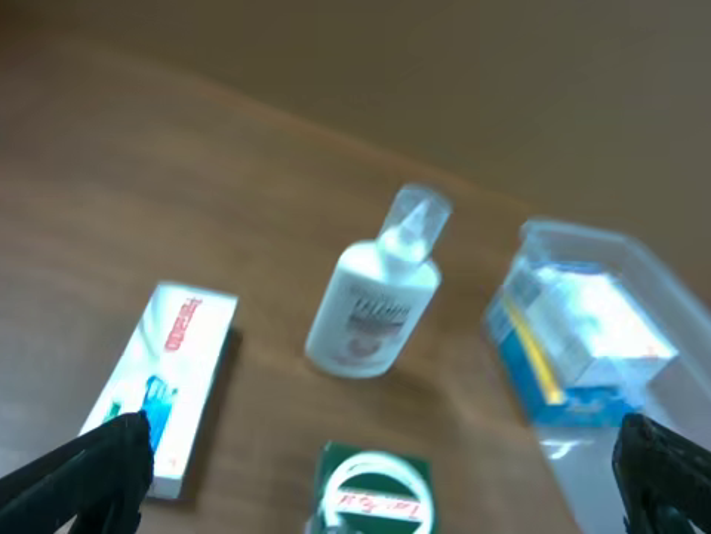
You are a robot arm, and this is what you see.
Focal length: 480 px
**Question:** Is pixel (267, 459) farther from the camera than pixel (596, 224), or is it the other way around?
**Answer:** pixel (596, 224)

**Question:** Pixel (696, 441) is how far from the camera? Round it.
**Answer:** 33 cm

**Question:** For this image, determine the depth of pixel (68, 205). Round it.
**Answer:** 37 cm

**Question:** Pixel (191, 144) is less than 34 cm from camera, true? (yes/no)
**Answer:** no

**Question:** Tell me the distance from the viewpoint to pixel (605, 128). Round it.
**Answer:** 55 cm

**Question:** Please give distance of pixel (191, 144) from pixel (596, 224). Round it.
**Answer:** 51 cm

